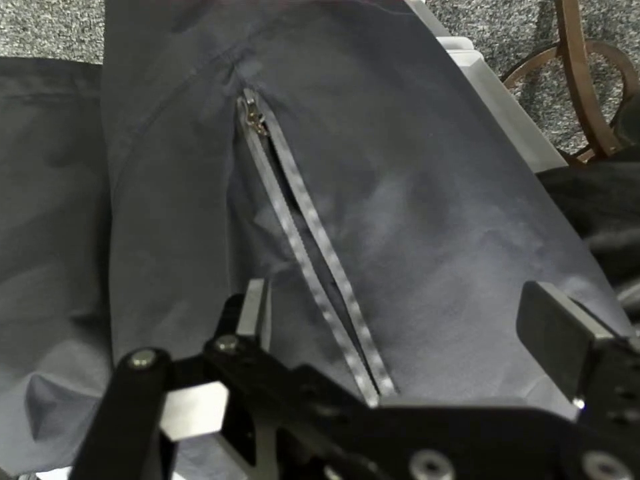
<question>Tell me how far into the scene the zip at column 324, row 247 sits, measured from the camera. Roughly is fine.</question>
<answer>It's roughly 0.19m from the lens.</answer>
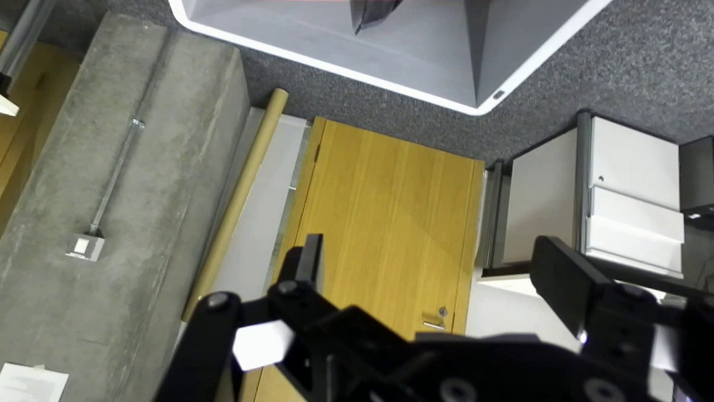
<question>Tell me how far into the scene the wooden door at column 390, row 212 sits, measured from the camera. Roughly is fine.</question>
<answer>It's roughly 2.13m from the lens.</answer>
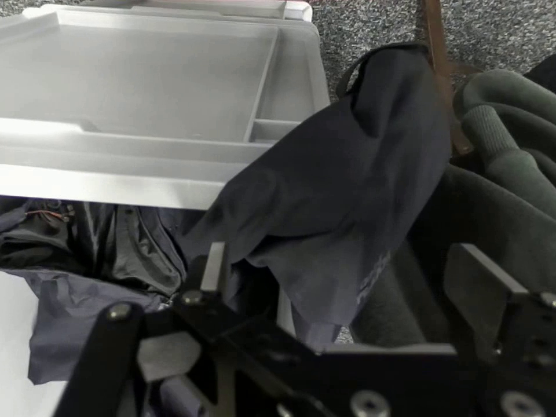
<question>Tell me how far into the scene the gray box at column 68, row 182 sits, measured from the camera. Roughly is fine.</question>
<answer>It's roughly 0.16m from the lens.</answer>
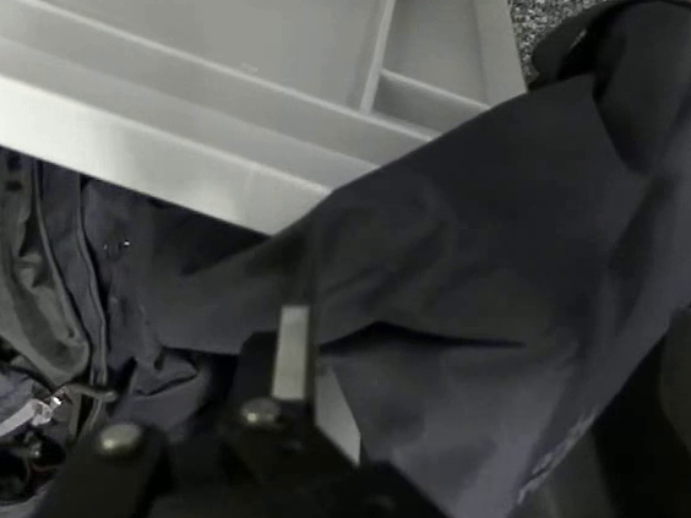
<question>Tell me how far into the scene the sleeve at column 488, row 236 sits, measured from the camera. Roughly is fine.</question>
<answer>It's roughly 0.16m from the lens.</answer>
